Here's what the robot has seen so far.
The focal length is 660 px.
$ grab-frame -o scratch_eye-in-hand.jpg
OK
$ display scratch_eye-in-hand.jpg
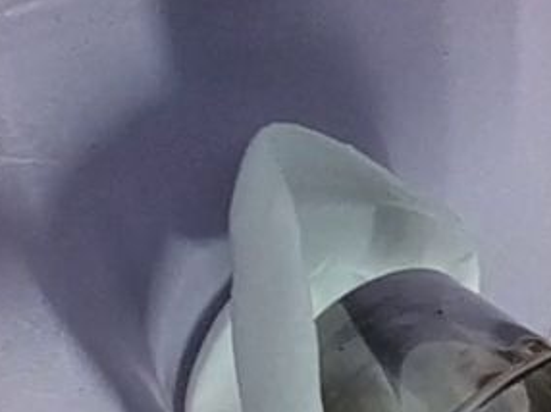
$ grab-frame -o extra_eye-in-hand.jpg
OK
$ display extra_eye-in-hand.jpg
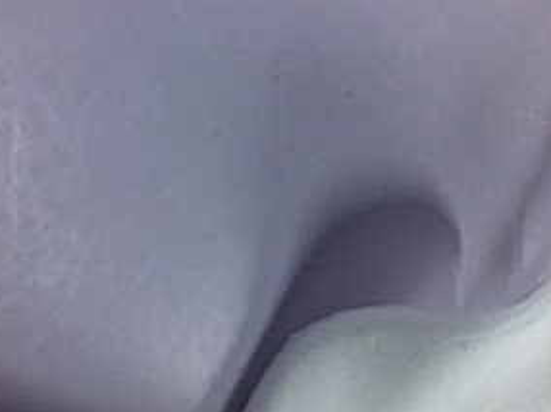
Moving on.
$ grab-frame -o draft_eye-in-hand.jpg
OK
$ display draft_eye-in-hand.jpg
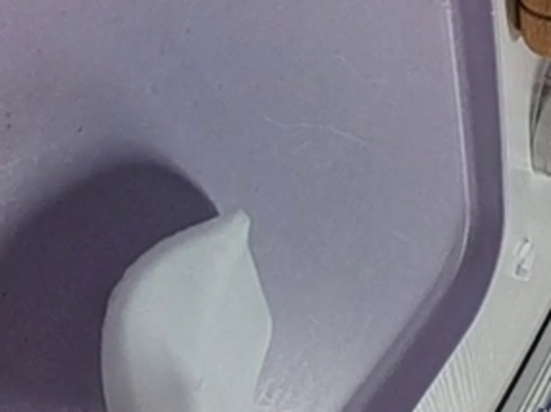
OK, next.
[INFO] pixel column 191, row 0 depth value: 4 in.
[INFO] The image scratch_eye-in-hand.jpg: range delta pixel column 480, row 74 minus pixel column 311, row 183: 2 in.
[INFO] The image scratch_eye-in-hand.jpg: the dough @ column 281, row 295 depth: 4 in.
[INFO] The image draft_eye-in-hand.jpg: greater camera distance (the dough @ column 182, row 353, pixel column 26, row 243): The dough @ column 182, row 353.
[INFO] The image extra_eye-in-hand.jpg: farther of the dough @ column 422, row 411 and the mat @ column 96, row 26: The dough.
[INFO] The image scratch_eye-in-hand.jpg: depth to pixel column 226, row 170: 5 in.
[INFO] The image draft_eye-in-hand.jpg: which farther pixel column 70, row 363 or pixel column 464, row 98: Pixel column 464, row 98.
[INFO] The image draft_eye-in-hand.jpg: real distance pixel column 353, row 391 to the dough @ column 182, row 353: 4 in.
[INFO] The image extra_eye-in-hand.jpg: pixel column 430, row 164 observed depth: 4 in.
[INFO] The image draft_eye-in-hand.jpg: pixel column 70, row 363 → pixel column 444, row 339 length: 6 in.
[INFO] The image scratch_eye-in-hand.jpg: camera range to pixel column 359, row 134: 6 in.
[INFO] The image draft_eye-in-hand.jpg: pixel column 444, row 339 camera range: 9 in.
